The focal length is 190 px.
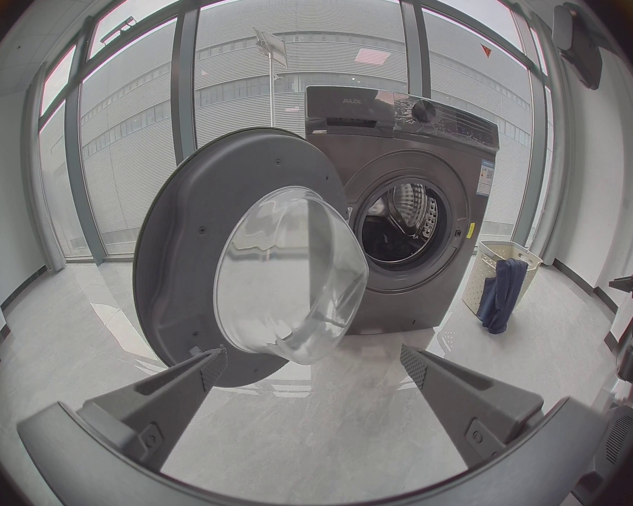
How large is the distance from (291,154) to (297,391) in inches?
25.82

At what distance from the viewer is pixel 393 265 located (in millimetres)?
633

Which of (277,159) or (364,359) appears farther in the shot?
(364,359)

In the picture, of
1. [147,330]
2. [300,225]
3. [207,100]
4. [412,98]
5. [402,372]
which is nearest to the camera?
[147,330]

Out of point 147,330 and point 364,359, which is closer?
point 147,330

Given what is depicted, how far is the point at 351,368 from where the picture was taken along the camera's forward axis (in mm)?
598

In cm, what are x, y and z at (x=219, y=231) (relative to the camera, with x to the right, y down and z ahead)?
(-10.3, -2.3, 18.2)

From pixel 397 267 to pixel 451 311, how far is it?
0.540 metres

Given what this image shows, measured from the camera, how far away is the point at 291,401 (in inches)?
19.12

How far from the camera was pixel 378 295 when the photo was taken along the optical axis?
0.617 meters

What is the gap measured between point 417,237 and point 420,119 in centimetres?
42.2

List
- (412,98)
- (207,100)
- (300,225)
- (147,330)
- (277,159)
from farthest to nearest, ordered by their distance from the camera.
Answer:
(207,100) > (412,98) > (300,225) > (277,159) > (147,330)

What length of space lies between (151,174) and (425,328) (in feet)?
6.542

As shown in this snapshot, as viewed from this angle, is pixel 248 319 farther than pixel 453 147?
No

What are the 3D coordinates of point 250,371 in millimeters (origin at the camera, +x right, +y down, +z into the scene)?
(-113, 205, 275)

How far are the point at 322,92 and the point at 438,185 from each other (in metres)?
0.390

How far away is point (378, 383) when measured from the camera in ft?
1.768

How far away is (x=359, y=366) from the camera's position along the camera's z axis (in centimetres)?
60.3

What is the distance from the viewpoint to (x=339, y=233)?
0.335 meters

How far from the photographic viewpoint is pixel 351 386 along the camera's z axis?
1.755 feet

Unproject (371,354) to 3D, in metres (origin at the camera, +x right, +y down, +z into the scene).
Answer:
(0.213, 0.391, 0.646)

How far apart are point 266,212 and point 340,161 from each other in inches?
11.38

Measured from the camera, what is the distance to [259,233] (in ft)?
0.752
